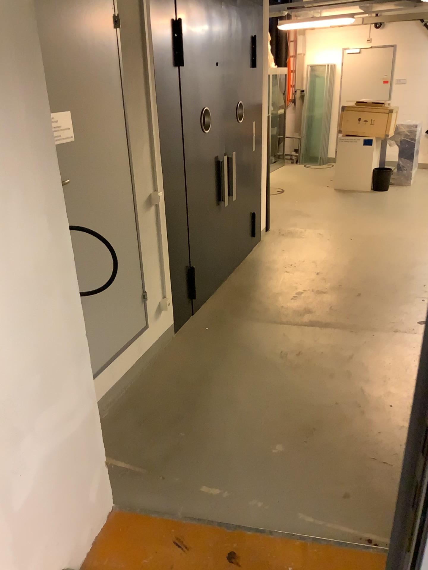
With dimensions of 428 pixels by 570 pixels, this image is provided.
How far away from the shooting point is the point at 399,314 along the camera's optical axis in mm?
3949

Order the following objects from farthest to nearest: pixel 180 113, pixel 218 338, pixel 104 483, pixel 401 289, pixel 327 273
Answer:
1. pixel 327 273
2. pixel 401 289
3. pixel 218 338
4. pixel 180 113
5. pixel 104 483

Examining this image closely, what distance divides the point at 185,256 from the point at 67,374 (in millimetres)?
2226

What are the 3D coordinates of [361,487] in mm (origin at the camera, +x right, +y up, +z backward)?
(712, -1005, -2281)

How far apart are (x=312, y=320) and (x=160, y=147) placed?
183 centimetres

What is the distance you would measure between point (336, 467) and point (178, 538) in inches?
37.0

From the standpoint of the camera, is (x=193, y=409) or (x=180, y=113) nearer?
(x=193, y=409)

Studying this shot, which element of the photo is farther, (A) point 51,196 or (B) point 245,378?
(B) point 245,378

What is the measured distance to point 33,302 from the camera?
1385 mm

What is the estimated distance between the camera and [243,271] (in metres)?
4.87

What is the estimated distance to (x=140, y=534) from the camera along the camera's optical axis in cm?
190

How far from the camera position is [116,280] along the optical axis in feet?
9.07

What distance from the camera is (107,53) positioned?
2.48 meters

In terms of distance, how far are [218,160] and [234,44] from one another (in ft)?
3.78

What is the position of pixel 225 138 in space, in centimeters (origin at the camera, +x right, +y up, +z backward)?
(11, 132, -443)

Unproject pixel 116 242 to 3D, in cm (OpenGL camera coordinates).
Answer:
(-56, 21, -275)

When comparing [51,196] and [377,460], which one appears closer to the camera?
[51,196]

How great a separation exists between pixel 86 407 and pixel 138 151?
1.70 m

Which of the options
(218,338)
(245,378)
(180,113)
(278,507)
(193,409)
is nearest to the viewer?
(278,507)

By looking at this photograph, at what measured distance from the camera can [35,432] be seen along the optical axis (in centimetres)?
144

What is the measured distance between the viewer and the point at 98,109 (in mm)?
2451

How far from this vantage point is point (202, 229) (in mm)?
4059

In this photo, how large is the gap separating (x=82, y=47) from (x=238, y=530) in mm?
2284
